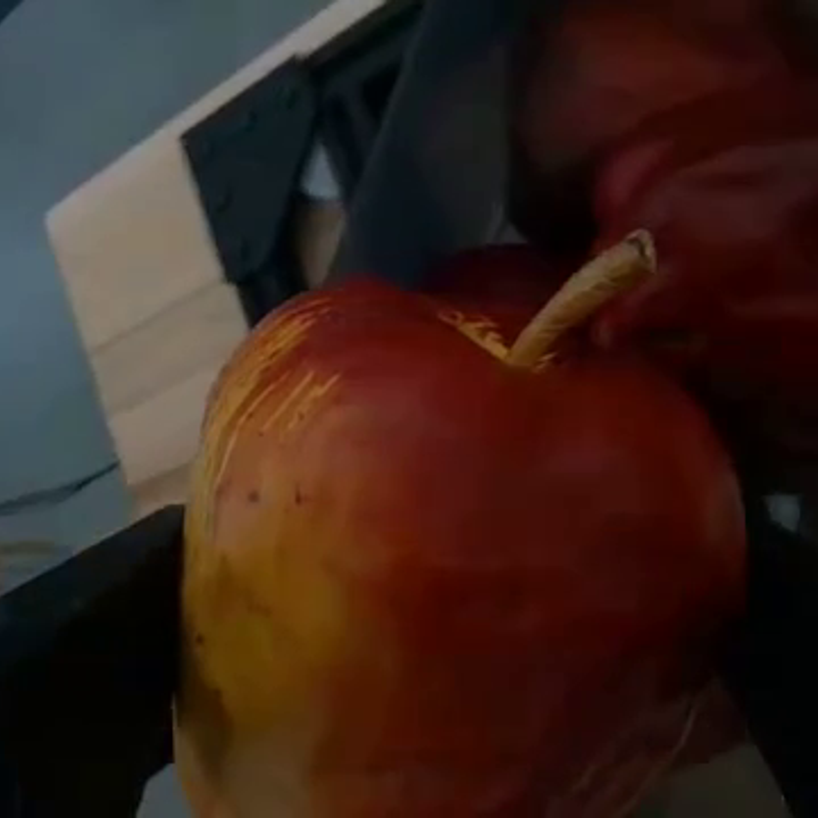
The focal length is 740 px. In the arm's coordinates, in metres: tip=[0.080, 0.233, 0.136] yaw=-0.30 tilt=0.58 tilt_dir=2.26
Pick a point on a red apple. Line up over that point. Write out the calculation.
Red apple: at (448, 523)
Spot straight below the gripper: (455, 545)
Offset right in the picture: about 0.014 m
Offset up in the picture: about 0.010 m
Picture right, in the arm's axes = (cos(yaw), sin(yaw)) = (cos(-0.30), sin(-0.30)) = (0.955, -0.296)
Picture up, in the arm's axes = (-sin(yaw), cos(yaw)) = (0.296, 0.955)
Move = offset right * picture right + offset up * picture up = 0.014 * (0.955, -0.296) + 0.010 * (0.296, 0.955) = (0.016, 0.005) m
Target = tip + move = (0.080, 0.233) + (0.016, 0.005) = (0.096, 0.238) m
Distance to move = sqrt(0.016^2 + 0.005^2) = 0.017 m
Lined up to begin with (within 0.02 m)? 0.017 < 0.02, so yes
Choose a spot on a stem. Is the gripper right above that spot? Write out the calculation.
Stem: at (585, 296)
Spot straight below the gripper: (455, 545)
Offset right in the picture: about 0.024 m
Offset up in the picture: about 0.034 m
Picture right, in the arm's axes = (cos(yaw), sin(yaw)) = (cos(-0.30), sin(-0.30)) = (0.955, -0.296)
Picture up, in the arm's axes = (-sin(yaw), cos(yaw)) = (0.296, 0.955)
Move = offset right * picture right + offset up * picture up = 0.024 * (0.955, -0.296) + 0.034 * (0.296, 0.955) = (0.033, 0.025) m
Target = tip + move = (0.080, 0.233) + (0.033, 0.025) = (0.113, 0.258) m
Distance to move = sqrt(0.033^2 + 0.025^2) = 0.041 m
Lined up (within 0.02 m)? 0.041 >= 0.02, so no
